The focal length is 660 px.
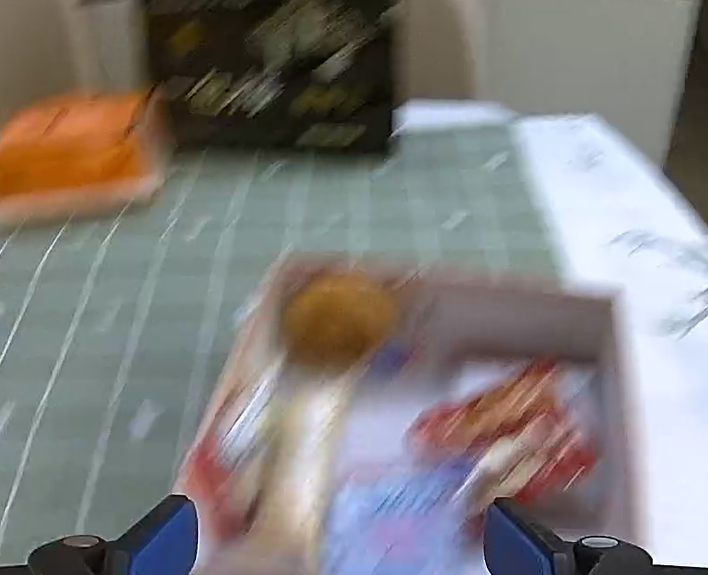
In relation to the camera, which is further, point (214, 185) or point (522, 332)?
point (214, 185)

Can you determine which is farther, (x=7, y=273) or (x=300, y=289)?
(x=7, y=273)

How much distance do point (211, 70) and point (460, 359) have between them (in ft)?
1.112

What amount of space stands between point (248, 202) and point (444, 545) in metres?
0.329

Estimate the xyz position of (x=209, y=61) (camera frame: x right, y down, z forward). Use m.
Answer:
(-0.123, -0.196, 0.539)

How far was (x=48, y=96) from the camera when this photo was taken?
3.760 feet

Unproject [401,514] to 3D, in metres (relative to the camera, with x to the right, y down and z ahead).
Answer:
(0.023, 0.106, 0.298)

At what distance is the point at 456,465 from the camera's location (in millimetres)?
311

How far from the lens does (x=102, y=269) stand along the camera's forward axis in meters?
0.471

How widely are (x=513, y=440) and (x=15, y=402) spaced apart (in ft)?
0.977

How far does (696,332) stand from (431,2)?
1.920 feet

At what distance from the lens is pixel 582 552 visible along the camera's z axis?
91 millimetres

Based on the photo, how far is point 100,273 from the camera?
466 mm

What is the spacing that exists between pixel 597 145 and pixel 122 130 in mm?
408

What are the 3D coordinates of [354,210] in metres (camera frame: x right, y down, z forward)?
(0.000, -0.059, 0.513)

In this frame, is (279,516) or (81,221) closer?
(279,516)

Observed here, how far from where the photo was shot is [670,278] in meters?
0.442

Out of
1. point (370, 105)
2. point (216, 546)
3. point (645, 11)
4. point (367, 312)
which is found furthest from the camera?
point (645, 11)

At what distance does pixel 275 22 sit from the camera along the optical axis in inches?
20.21

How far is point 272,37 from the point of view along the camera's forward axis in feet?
1.710

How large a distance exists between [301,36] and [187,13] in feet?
0.328

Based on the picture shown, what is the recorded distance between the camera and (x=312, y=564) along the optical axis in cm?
27.7

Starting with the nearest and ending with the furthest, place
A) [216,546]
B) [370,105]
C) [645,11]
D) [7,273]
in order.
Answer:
[216,546] < [7,273] < [370,105] < [645,11]
